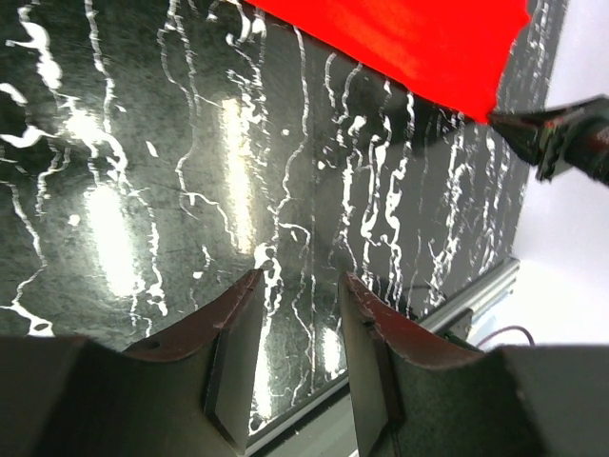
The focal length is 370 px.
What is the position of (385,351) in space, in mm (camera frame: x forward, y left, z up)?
(72, -16, -23)

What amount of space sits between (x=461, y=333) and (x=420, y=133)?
0.406 m

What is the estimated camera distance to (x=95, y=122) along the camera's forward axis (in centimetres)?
20.0

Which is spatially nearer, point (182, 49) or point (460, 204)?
point (182, 49)

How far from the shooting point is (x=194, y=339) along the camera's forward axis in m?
0.079

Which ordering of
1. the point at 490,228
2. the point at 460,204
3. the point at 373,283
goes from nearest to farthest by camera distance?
the point at 373,283, the point at 460,204, the point at 490,228

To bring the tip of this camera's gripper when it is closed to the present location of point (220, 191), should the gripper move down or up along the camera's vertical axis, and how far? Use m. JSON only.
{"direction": "up", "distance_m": 0.048}

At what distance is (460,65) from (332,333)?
1.058 ft

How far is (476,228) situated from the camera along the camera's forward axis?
574 mm

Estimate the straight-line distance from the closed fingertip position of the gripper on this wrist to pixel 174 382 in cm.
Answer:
10.0

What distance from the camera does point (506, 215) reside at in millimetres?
646

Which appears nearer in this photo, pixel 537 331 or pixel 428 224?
pixel 428 224

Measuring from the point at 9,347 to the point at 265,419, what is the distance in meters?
0.385

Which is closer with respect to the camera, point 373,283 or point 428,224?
point 373,283

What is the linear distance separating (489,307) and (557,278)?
15.1cm

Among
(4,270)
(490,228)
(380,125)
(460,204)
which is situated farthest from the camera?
(490,228)

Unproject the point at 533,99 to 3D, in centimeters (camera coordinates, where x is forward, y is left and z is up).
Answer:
(57.2, -35.4, 20.6)

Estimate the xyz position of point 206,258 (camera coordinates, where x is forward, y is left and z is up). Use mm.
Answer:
(272, 73, -19)

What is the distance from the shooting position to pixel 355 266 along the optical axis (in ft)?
1.297

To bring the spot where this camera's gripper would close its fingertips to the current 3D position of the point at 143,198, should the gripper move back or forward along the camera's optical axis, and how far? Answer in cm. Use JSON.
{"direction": "forward", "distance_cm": 8.0}

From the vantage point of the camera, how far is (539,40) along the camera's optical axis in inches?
20.59

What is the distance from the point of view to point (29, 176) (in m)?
0.188

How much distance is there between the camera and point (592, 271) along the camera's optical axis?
0.686 metres

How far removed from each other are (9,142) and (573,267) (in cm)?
85.5

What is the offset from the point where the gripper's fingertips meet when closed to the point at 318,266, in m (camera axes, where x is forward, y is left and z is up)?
(0.207, -0.014, -0.013)

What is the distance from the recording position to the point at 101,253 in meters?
0.222

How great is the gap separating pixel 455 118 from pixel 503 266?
0.422 m
